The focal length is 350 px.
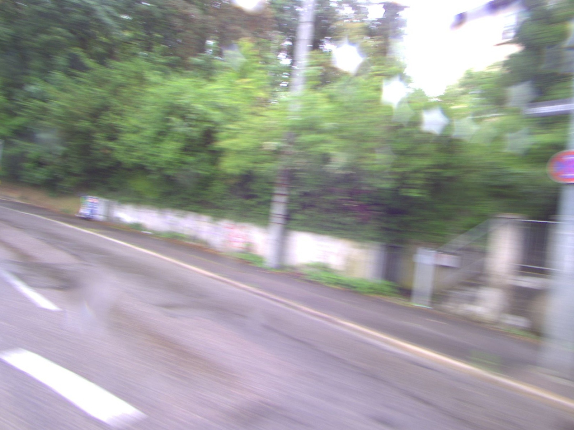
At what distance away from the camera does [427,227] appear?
28.2 ft

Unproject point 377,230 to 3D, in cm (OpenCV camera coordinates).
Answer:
(215, 36, 828)

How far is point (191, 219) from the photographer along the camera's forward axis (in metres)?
13.7

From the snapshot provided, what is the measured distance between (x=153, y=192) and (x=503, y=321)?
13468 mm

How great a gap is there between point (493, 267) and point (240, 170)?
6.99 metres

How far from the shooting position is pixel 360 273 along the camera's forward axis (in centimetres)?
836

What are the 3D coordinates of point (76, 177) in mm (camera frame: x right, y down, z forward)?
(-11659, -1966, 20565)

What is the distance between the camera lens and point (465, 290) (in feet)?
21.7

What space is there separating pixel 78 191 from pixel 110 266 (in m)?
15.2

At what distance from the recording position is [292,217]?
10.2 m

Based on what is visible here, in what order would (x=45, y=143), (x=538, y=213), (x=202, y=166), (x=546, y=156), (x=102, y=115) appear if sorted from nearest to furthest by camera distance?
(x=546, y=156), (x=538, y=213), (x=202, y=166), (x=102, y=115), (x=45, y=143)

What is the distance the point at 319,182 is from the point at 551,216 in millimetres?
5806

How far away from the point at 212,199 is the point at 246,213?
199cm

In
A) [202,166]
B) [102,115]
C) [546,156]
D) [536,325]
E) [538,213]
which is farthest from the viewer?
[102,115]

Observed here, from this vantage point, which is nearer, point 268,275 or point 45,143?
point 268,275

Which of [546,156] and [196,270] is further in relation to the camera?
[196,270]

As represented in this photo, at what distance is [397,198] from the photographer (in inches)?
334

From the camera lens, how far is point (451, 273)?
8040mm

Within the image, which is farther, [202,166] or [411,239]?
[202,166]

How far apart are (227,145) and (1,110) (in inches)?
753

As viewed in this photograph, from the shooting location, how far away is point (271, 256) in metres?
10.0

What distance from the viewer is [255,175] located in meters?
10.8

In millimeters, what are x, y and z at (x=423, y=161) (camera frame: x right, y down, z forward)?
(2710, -1030, 6879)
